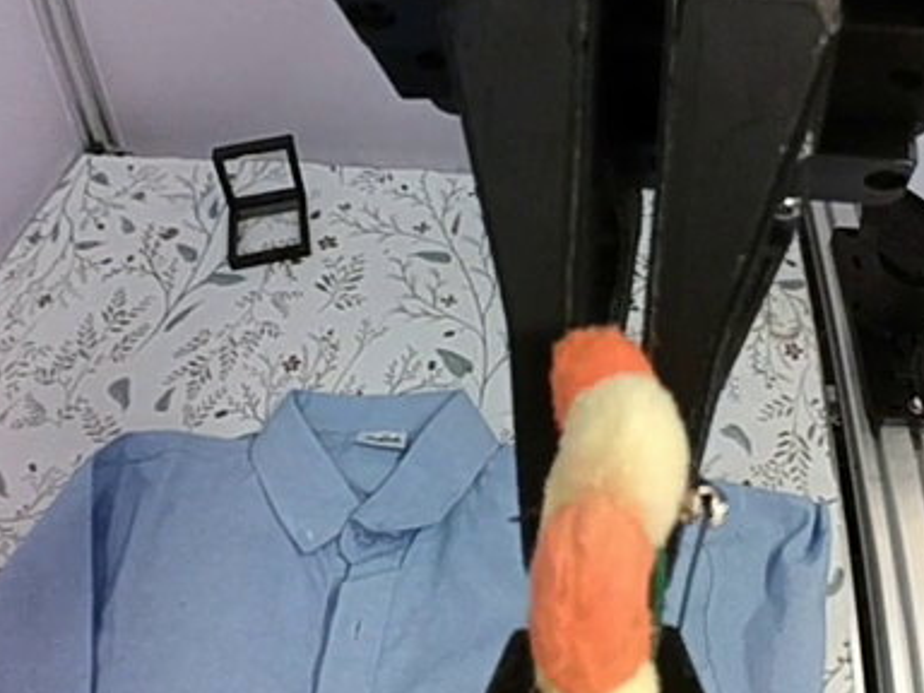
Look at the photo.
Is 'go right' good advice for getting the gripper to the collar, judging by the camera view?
No
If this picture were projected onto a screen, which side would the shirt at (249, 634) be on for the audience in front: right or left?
Left
